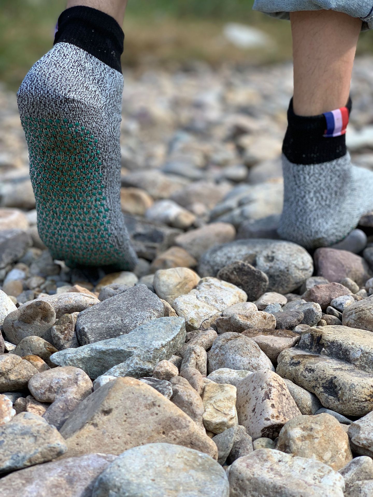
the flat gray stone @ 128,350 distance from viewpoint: 27.6 in
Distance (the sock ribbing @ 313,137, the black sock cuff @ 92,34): 10.6 in
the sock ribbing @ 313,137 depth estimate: 36.6 in
